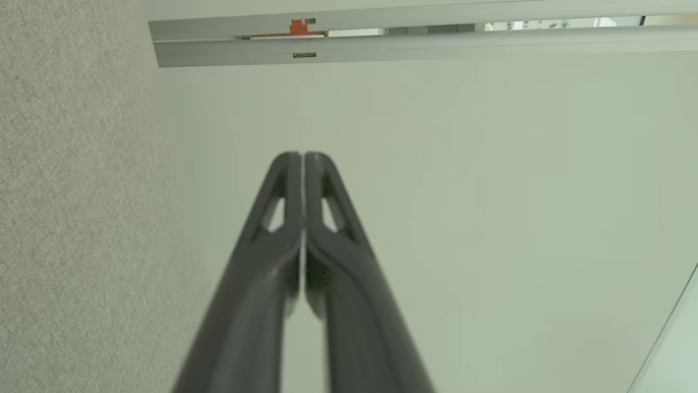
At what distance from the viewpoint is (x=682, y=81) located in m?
0.725

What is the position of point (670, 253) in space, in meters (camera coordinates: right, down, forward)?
(0.534, 0.091, 0.904)

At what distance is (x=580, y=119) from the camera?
29.29 inches

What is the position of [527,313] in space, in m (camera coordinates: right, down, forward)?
(0.316, 0.204, 0.953)

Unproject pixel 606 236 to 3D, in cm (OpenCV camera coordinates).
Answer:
(41.8, 6.2, 87.2)

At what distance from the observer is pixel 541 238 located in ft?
2.849

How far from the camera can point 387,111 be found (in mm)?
731

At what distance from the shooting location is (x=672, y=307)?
98.5 cm

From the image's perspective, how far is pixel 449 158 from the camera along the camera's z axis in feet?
2.522

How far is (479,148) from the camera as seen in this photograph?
0.763 metres

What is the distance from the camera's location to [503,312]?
94.6cm

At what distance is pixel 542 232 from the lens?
86.1 centimetres
